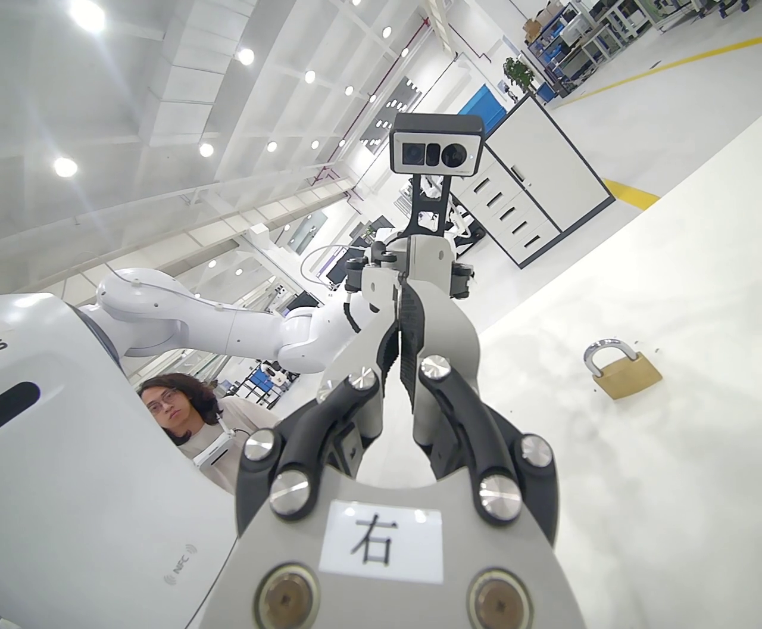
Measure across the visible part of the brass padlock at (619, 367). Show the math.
True size ~ 4.1 cm
Opposite edges: (600, 387), (635, 352)
Size in the image = sqrt((635 - 600)**2 + (387 - 352)**2) = 49 px
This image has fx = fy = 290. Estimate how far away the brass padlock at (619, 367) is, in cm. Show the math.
Depth = focal length * true size / size in the image = 290 * 4.1 / 49 = 24.3 cm
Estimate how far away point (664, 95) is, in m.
2.129
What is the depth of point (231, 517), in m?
0.339
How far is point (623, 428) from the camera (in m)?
0.228
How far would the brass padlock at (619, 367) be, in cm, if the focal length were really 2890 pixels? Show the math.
Depth = focal length * true size / size in the image = 2890 * 4.1 / 49 = 241.8 cm
